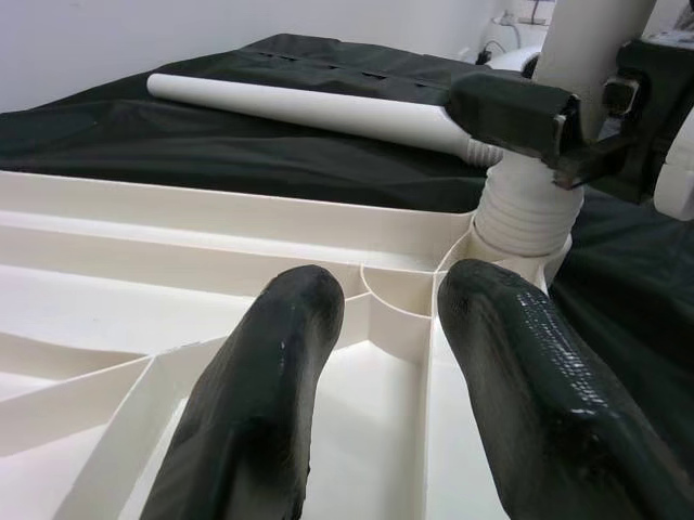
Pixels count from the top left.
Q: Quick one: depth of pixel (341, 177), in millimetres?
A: ~322 mm
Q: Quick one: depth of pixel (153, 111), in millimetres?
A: ~406 mm
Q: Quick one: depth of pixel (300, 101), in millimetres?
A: ~375 mm
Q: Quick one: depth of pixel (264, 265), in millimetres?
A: ~237 mm
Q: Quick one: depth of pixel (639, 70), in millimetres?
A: ~160 mm
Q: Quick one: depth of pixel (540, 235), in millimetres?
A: ~221 mm
